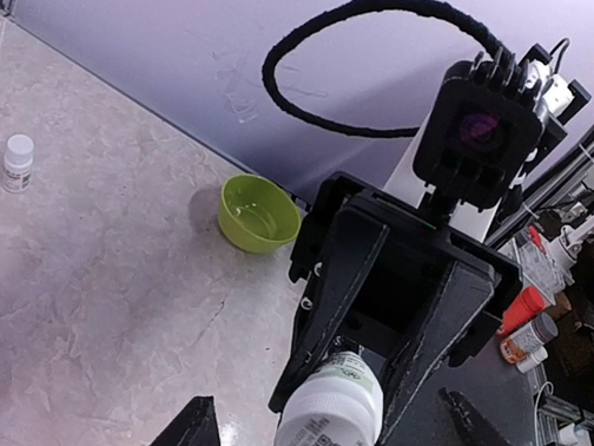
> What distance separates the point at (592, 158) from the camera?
about 57.3 cm
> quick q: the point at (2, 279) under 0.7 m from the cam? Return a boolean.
true
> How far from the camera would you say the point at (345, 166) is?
about 70.0 cm
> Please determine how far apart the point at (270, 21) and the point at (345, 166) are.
about 27.1 cm
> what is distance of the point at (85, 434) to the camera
about 28.3 cm
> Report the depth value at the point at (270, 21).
about 57.8 cm
